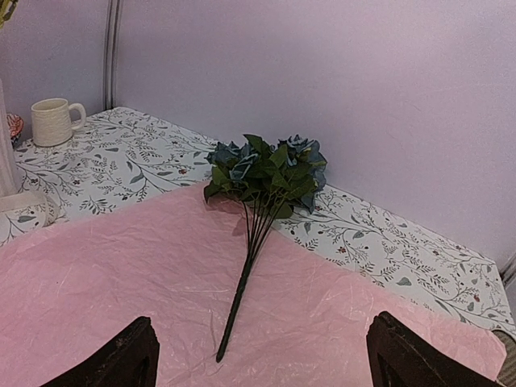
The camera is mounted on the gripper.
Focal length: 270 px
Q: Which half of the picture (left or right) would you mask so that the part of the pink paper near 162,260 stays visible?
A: right
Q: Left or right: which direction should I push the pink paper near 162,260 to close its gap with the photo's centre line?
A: right
